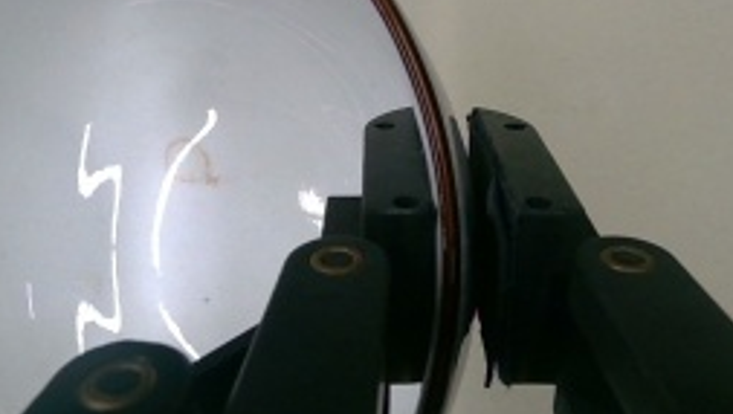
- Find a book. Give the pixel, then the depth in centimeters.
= not in the image
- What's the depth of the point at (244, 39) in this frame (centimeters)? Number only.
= 13.8
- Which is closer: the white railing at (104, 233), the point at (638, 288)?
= white railing not found
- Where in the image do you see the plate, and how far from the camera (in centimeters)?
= (79, 204), 16.7 cm
